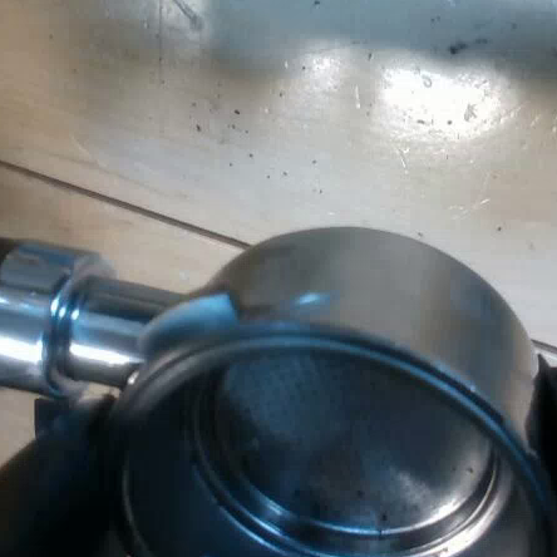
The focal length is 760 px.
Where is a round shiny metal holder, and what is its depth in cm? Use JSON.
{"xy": [339, 420], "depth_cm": 11.9}
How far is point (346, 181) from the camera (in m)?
0.243
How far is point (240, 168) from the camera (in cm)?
25.7
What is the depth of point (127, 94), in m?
0.263
